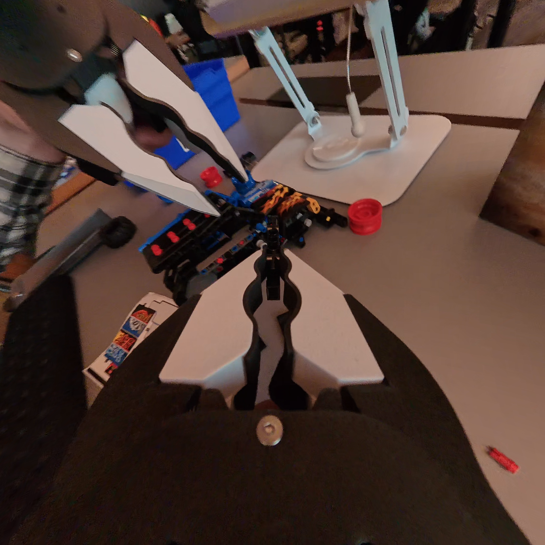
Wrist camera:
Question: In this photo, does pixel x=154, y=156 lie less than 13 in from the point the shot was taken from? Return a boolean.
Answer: true

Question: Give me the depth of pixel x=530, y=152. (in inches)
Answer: 5.6

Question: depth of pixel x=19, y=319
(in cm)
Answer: 32.4

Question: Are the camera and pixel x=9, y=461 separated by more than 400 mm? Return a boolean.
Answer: false

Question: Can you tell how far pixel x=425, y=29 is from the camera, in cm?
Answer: 175.2

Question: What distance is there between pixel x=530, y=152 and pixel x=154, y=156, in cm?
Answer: 23.7

